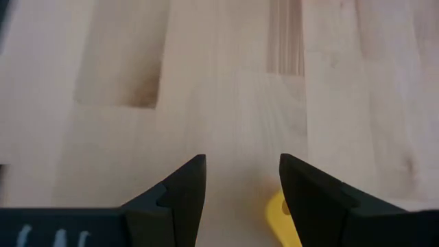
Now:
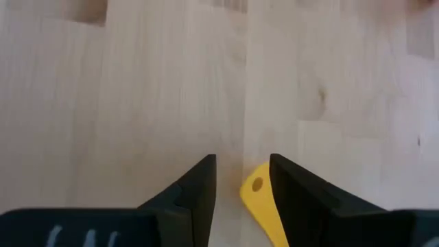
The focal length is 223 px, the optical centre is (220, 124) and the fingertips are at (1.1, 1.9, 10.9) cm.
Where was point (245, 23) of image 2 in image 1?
[303, 87]
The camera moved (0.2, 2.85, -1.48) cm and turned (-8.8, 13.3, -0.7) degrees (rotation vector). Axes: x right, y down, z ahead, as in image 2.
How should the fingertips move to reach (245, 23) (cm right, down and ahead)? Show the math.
Same point in image 1: (303, 87)
Lens distortion: small
With the camera's turn undone = (303, 87) rotated by (8.8, -13.3, 0.7) degrees = (250, 54)
Shift in y = 54 − 23 = 31 px
Pixels from centre = 54 − 124 = -70 px
Depth = (focal length × move down − pixels from centre × move ahead) / shift = (223 × 2.85 − (-70) × (-1.48)) / 31 = (635.55 − 103.6) / 31 = 531.95 / 31 = 17.2 cm
Right of the camera = (x − centre x) × depth / focal length = (245 − 220) × 17.2 / 223 = 1.9 cm
Down from the camera = (y − centre y) × depth / focal length = (23 − 124) × 17.2 / 223 = -7.8 cm
Offset = (right, down, depth) − fingertips = (1.9, -7.8, 17.2) − (1.1, 1.9, 10.9) = (0.8, -9.7, 6.3) cm
Is that point where the fingertips would close? no
